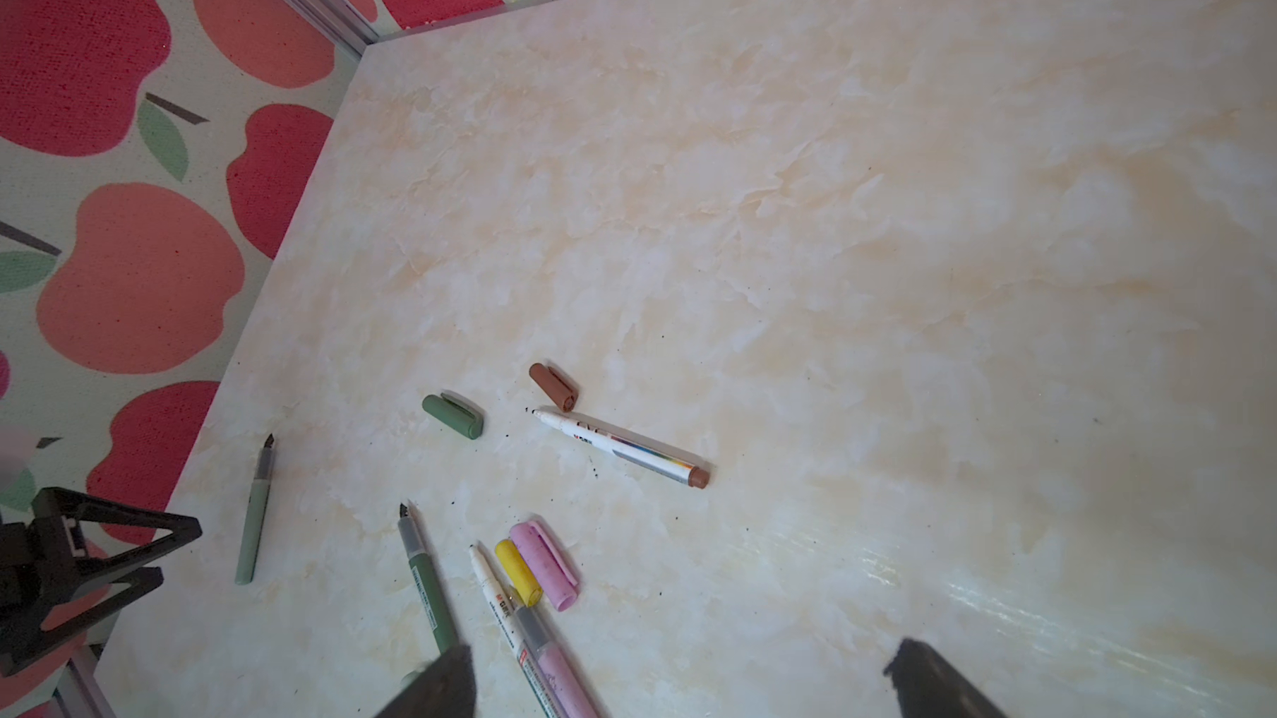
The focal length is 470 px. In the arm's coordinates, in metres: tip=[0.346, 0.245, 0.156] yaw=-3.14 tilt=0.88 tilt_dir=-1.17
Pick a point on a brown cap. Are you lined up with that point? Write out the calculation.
Brown cap: pixel (562, 393)
Spot straight below the gripper: (811, 610)
Error right in the image ~ -0.143 m
Error up in the image ~ 0.116 m
Image right, in the arm's axes = (cos(yaw), sin(yaw)) = (cos(-3.14), sin(-3.14)) = (-1.000, -0.002)
Image up, in the arm's axes = (-sin(yaw), cos(yaw)) = (0.002, -1.000)
Move = error right * image right + error up * image up = -0.143 * (-1.000, -0.002) + 0.116 * (0.002, -1.000) = (0.143, -0.116) m
Goal = tip + move = (0.346, 0.245) + (0.143, -0.116) = (0.489, 0.129) m
Length of the move = sqrt(0.143**2 + (-0.116)**2) = 0.184 m
Lined up (within 0.02 m)? 0.184 >= 0.02, so no
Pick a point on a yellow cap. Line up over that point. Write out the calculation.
Yellow cap: pixel (524, 582)
Spot straight below the gripper: (811, 610)
Error right in the image ~ -0.162 m
Error up in the image ~ 0.010 m
Image right, in the arm's axes = (cos(yaw), sin(yaw)) = (cos(-3.14), sin(-3.14)) = (-1.000, -0.002)
Image up, in the arm's axes = (-sin(yaw), cos(yaw)) = (0.002, -1.000)
Move = error right * image right + error up * image up = -0.162 * (-1.000, -0.002) + 0.010 * (0.002, -1.000) = (0.162, -0.010) m
Goal = tip + move = (0.346, 0.245) + (0.162, -0.010) = (0.508, 0.235) m
Length of the move = sqrt(0.162**2 + (-0.010)**2) = 0.162 m
Already lined up (within 0.02 m)? 0.162 >= 0.02, so no
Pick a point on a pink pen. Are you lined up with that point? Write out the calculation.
Pink pen: pixel (543, 646)
Spot straight below the gripper: (811, 610)
Error right in the image ~ -0.146 m
Error up in the image ~ -0.021 m
Image right, in the arm's axes = (cos(yaw), sin(yaw)) = (cos(-3.14), sin(-3.14)) = (-1.000, -0.002)
Image up, in the arm's axes = (-sin(yaw), cos(yaw)) = (0.002, -1.000)
Move = error right * image right + error up * image up = -0.146 * (-1.000, -0.002) + (-0.021) * (0.002, -1.000) = (0.146, 0.021) m
Goal = tip + move = (0.346, 0.245) + (0.146, 0.021) = (0.492, 0.266) m
Length of the move = sqrt(0.146**2 + 0.021**2) = 0.148 m
Lined up (within 0.02 m)? 0.148 >= 0.02, so no
